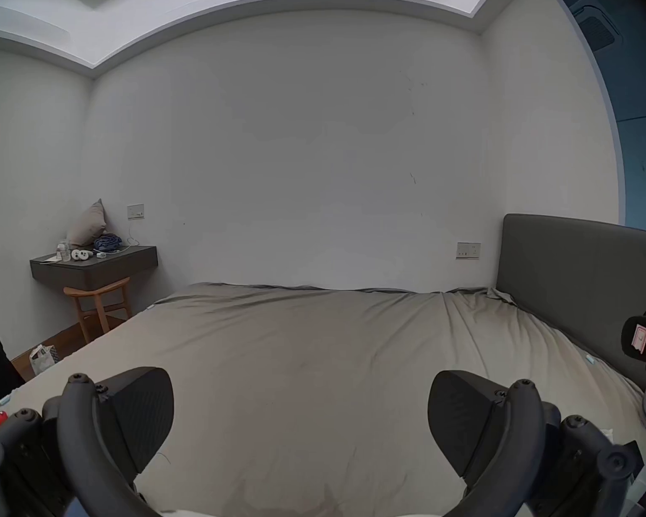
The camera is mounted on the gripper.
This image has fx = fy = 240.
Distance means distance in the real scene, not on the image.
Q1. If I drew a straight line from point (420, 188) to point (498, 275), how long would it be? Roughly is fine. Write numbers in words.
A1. Seven hundred sixty-six millimetres.

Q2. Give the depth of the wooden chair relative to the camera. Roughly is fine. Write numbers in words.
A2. Eight hundred thirty-seven millimetres.

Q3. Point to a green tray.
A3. Not in this picture.

